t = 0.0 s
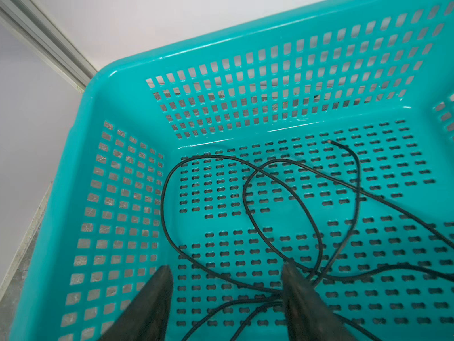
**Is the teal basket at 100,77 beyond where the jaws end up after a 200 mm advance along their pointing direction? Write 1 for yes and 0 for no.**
0

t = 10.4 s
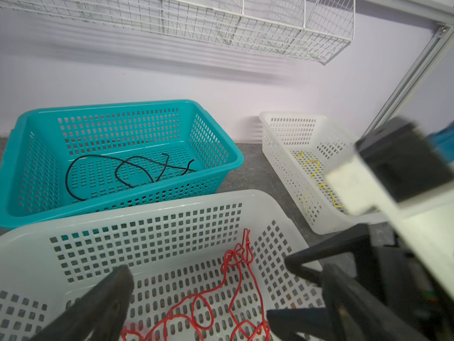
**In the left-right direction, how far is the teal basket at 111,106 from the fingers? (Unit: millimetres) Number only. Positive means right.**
-237

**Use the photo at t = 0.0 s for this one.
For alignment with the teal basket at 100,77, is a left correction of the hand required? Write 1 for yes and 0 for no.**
1

